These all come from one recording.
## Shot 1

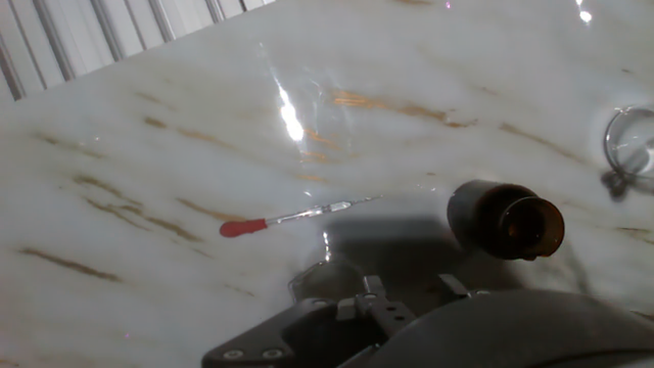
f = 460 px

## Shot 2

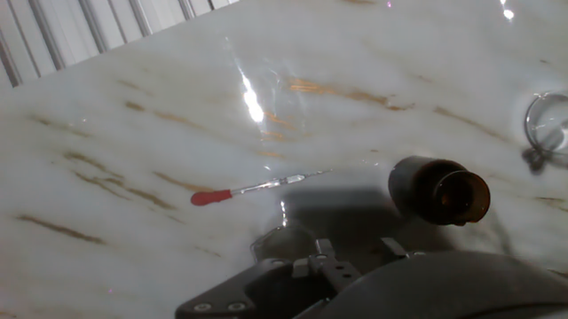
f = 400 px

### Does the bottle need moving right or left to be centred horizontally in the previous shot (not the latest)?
left

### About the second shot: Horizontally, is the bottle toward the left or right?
right

